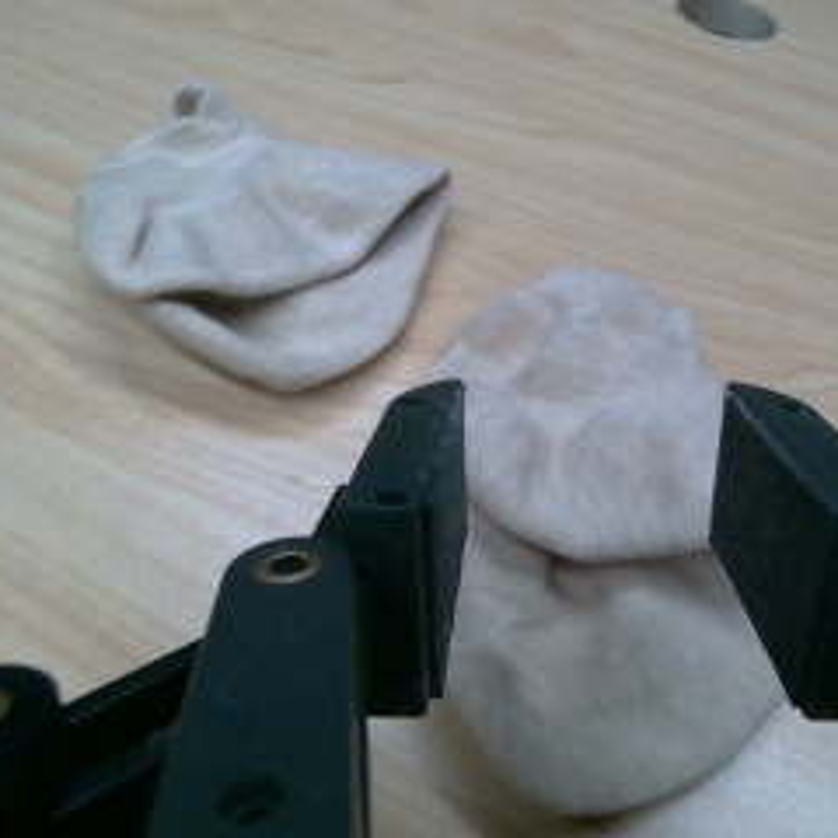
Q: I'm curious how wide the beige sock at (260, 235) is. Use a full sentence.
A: Measured across, the beige sock at (260, 235) comes to 81mm.
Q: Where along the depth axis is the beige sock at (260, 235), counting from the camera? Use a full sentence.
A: The beige sock at (260, 235) is at a depth of 182mm.
